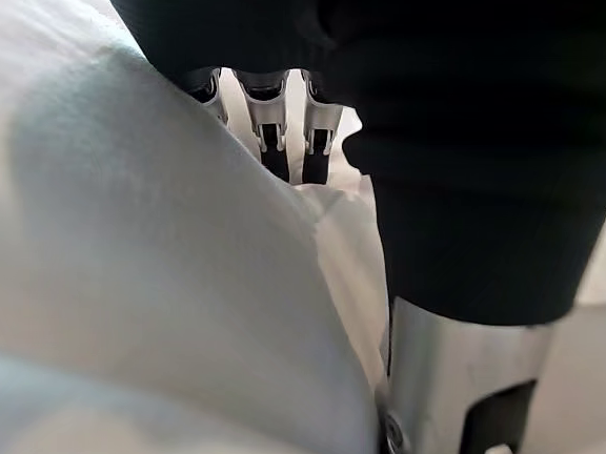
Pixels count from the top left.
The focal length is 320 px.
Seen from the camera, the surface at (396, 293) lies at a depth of 72 mm.
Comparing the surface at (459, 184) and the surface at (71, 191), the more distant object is the surface at (71, 191).
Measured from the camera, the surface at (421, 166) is 54 mm away.
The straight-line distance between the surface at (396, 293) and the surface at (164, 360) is 55 mm.
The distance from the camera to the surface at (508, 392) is 67 mm.
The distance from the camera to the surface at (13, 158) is 79 mm.
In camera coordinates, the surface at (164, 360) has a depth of 72 mm.
